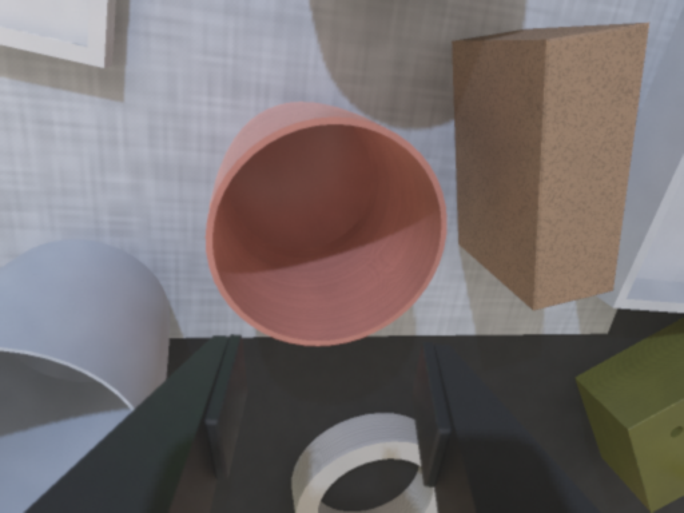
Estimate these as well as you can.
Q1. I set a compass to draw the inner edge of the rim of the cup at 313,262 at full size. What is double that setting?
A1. Approx. 8 centimeters

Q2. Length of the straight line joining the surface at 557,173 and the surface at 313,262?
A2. Approx. 11 centimeters

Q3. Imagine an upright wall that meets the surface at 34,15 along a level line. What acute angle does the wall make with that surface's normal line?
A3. Approx. 0°

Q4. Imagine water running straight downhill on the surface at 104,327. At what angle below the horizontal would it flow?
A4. Approx. 89°

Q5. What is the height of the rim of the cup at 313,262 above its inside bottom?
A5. Approx. 8 centimeters

